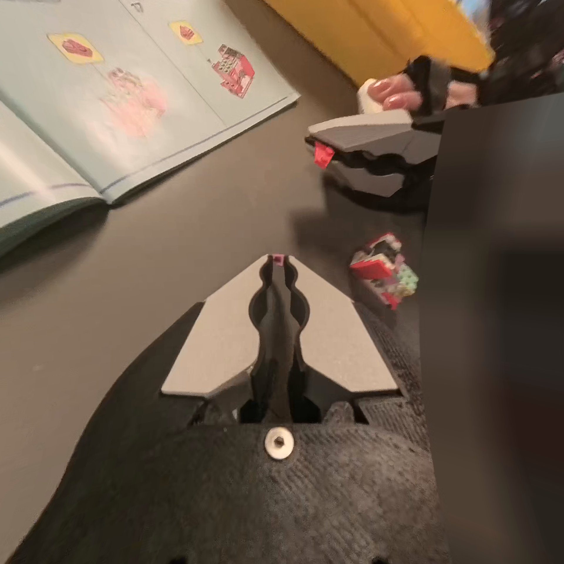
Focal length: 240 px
- the table at (183, 244) distance to camera: 14 centimetres.
- depth at point (294, 361): 16 centimetres.
- the half-built brick model at (384, 271) z distance from camera: 18 centimetres.
